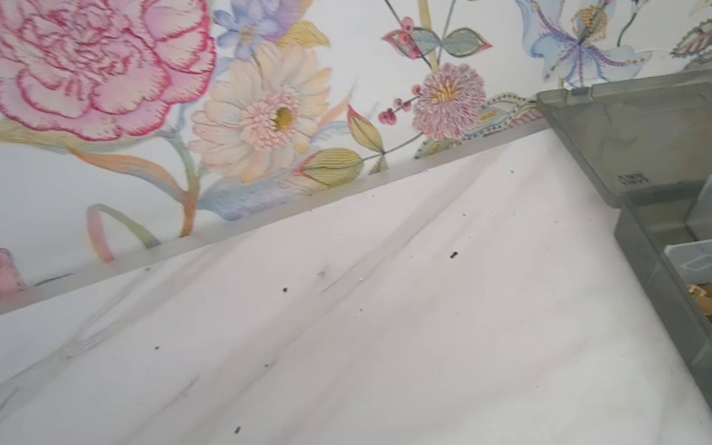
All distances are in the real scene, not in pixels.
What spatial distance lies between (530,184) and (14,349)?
454mm

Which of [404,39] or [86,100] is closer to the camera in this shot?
[86,100]

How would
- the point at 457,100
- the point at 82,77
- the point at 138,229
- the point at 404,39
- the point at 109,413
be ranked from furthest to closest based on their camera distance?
the point at 457,100
the point at 138,229
the point at 404,39
the point at 82,77
the point at 109,413

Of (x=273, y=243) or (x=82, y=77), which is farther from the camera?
(x=273, y=243)

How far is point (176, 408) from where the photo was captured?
0.34m

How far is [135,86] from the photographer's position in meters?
0.39

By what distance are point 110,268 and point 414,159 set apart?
31.1 centimetres

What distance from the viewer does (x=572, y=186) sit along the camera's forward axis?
423mm

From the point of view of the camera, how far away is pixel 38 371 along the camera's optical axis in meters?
0.38

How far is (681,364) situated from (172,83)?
0.44 metres

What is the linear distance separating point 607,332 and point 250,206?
0.35m

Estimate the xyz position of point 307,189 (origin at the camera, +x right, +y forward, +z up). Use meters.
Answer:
(-0.046, 0.492, 0.032)

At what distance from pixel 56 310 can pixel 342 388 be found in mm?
251

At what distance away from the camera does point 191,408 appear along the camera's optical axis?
13.30 inches

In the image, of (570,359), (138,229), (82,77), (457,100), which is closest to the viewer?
(570,359)

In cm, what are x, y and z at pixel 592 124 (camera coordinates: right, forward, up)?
(26.4, 47.0, 10.2)

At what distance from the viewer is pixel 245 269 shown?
0.41 meters

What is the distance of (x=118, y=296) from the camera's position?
41.3 cm

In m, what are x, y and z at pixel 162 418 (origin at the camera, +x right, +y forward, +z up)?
(-0.130, 0.336, -0.127)

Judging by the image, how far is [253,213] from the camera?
0.49m

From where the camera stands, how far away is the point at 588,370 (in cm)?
30.4

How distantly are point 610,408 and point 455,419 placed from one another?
107 millimetres

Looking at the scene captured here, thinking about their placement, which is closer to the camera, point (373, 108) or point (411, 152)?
point (373, 108)
